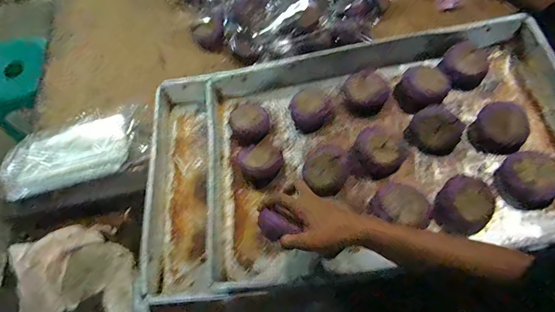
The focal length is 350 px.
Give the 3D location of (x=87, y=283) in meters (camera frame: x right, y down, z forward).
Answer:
(-0.285, 0.192, 0.543)

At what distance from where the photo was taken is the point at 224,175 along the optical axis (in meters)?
0.652

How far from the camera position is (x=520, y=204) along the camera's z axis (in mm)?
532

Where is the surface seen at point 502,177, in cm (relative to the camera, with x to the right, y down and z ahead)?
(35.9, 3.4, 54.3)

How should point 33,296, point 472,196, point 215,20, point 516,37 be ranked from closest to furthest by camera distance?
point 472,196
point 33,296
point 516,37
point 215,20

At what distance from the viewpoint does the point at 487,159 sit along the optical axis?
0.579 meters

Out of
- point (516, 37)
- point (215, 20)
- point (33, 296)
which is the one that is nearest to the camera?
point (33, 296)

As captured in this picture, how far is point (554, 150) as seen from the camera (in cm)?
56.5

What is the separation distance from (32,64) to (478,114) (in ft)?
4.424

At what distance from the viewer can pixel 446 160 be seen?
600mm

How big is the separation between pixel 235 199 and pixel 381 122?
0.994 feet

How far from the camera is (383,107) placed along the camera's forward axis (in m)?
0.658

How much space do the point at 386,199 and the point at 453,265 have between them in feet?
0.550

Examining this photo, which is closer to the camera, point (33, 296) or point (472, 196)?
point (472, 196)

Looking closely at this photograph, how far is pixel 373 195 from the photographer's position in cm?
58.2

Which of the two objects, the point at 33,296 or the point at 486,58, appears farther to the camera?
the point at 486,58

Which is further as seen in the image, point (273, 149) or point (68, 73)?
point (68, 73)

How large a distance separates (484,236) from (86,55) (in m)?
1.006

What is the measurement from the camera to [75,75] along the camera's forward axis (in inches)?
36.55

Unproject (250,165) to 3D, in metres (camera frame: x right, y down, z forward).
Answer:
(-0.049, 0.017, 0.650)

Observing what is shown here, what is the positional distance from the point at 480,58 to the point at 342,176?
0.361 meters

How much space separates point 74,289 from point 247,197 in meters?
0.293

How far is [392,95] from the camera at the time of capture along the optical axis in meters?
0.662
